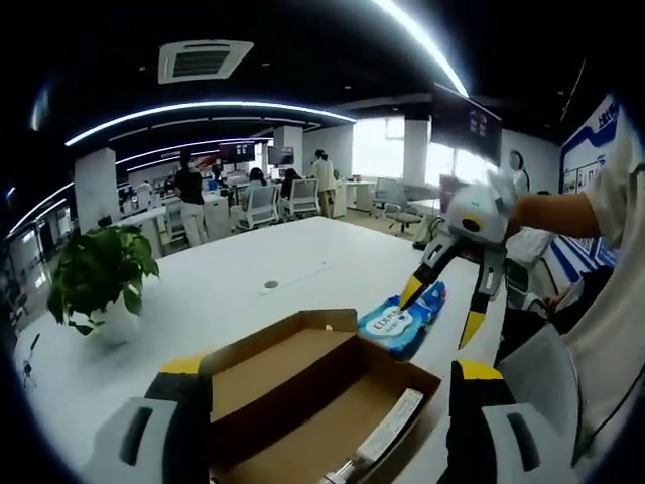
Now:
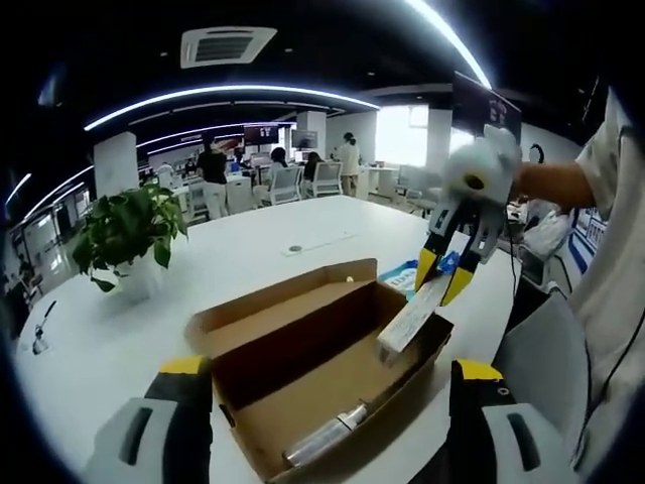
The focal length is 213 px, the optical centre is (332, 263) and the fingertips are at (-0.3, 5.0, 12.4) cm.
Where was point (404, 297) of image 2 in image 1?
[388, 352]
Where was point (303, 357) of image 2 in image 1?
[286, 417]
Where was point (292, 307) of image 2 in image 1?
[269, 362]
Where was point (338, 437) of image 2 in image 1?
out of view
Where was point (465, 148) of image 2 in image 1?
[462, 194]
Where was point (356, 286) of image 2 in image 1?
[336, 342]
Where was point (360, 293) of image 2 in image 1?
[340, 349]
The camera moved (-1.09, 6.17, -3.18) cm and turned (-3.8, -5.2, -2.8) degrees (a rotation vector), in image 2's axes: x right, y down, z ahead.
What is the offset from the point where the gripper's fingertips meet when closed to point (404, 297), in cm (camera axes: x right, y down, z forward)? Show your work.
Same point in image 1: (388, 352)
Lens distortion: too large to triangulate
Depth by eye: about 31.3 cm
Right of the camera: about 11.1 cm
Down from the camera: about 5.4 cm
From the fingertips = (right, down, depth) - fingertips = (11.1, 5.4, 31.3) - (-0.3, 5.0, 12.4) = (11.4, 0.4, 18.9) cm
Between the fingers? no
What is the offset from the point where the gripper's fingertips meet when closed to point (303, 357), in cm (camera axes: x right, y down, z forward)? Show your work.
Same point in image 1: (286, 417)
Lens distortion: too large to triangulate
Depth by eye: about 29.4 cm
Right of the camera: about -4.3 cm
Down from the camera: about 14.0 cm
From the fingertips = (right, down, depth) - fingertips = (-4.3, 14.0, 29.4) - (-0.3, 5.0, 12.4) = (-4.0, 9.0, 17.0) cm
Between the fingers? no
